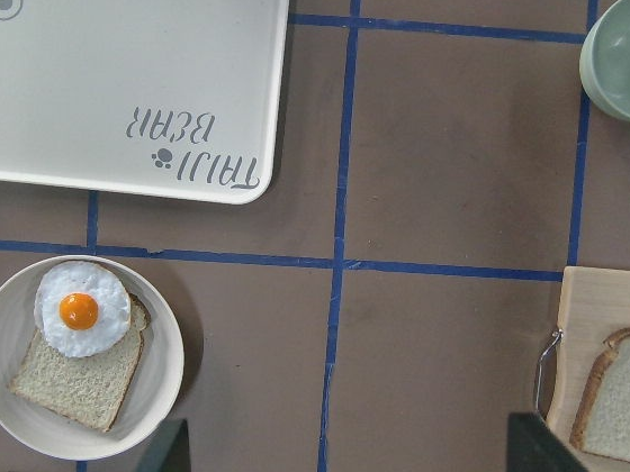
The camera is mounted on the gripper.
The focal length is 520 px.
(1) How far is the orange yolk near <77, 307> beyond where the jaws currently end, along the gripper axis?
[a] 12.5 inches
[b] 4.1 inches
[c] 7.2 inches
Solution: a
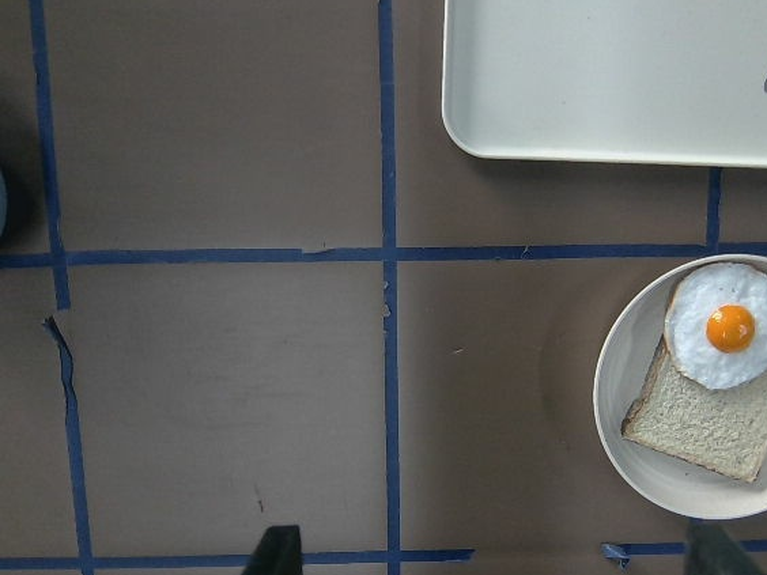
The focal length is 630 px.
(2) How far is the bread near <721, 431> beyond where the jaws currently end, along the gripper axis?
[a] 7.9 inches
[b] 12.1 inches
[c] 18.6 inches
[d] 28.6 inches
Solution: b
